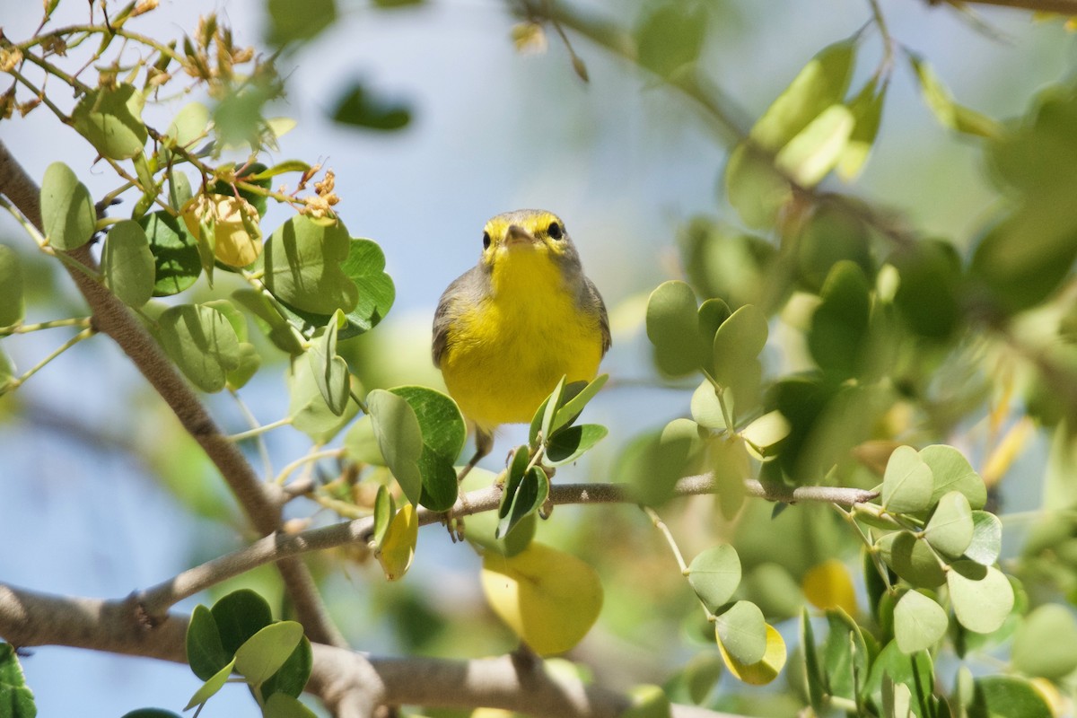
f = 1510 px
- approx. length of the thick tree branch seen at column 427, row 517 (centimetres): 18
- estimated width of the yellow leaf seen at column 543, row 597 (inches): 1
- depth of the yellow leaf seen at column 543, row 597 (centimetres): 41
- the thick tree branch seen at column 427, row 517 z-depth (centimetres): 36
